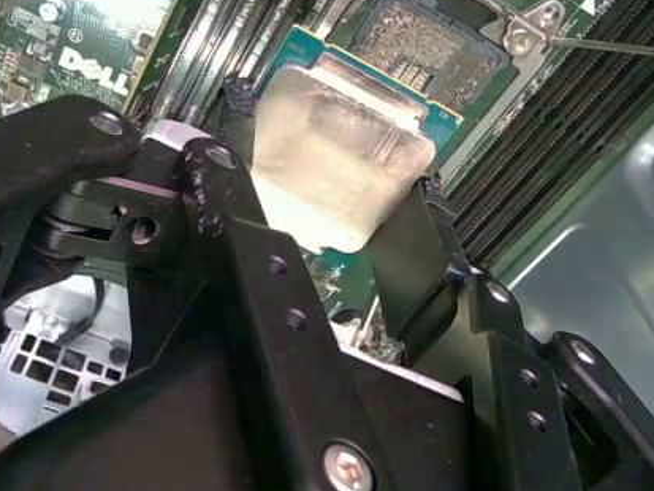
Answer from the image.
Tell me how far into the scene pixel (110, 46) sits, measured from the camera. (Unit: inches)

Approximately 8.4 in.

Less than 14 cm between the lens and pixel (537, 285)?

No.

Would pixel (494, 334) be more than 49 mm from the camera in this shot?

Yes.

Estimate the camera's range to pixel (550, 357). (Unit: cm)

That's 11.6 cm.

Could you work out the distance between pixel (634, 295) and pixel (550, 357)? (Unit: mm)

approx 125 mm

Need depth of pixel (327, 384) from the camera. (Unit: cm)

Maybe 7.2 cm.

